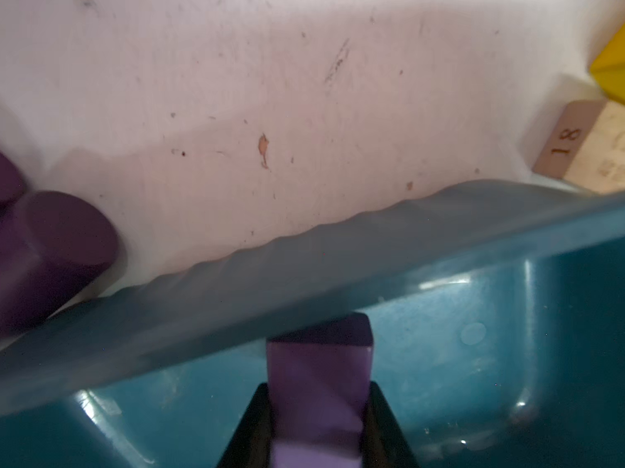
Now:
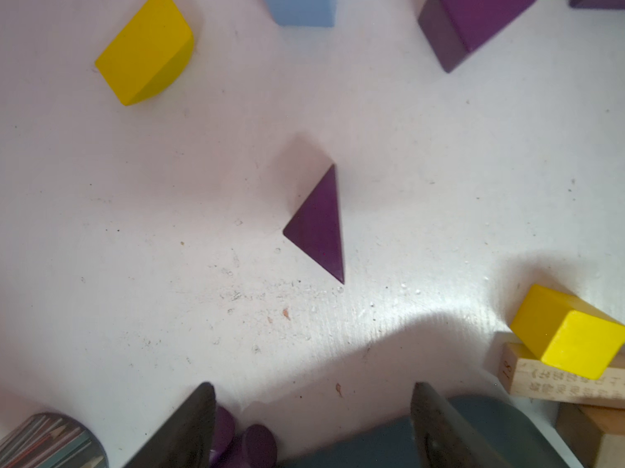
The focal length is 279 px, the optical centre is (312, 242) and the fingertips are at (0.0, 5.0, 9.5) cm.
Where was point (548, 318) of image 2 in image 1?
out of view
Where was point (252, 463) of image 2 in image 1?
[44, 250]
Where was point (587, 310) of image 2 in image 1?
out of view
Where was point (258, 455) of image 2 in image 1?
[63, 237]
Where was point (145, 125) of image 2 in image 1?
out of view
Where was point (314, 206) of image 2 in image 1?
out of view
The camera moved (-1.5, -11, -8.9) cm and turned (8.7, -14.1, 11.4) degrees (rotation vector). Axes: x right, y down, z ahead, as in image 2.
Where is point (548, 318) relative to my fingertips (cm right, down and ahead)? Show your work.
In image 1: out of view, so can't triangulate
Depth by eye ~ 14.2 cm
Right of the camera ~ 12.0 cm
Down from the camera ~ 3.7 cm
Offset = (right, down, depth) - fingertips = (12.0, 3.7, 14.2) - (0.0, 5.0, 9.5) = (12.0, -1.3, 4.7) cm
Between the fingers? no
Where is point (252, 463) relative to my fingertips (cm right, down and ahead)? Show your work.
In image 1: (44, 250)
Lens distortion: small, but non-square pixels can throw off triangulation
Depth by eye ~ 18.4 cm
Right of the camera ~ -4.0 cm
Down from the camera ~ 13.7 cm
Offset = (right, down, depth) - fingertips = (-4.0, 13.7, 18.4) - (0.0, 5.0, 9.5) = (-4.0, 8.7, 8.9) cm
Between the fingers? no
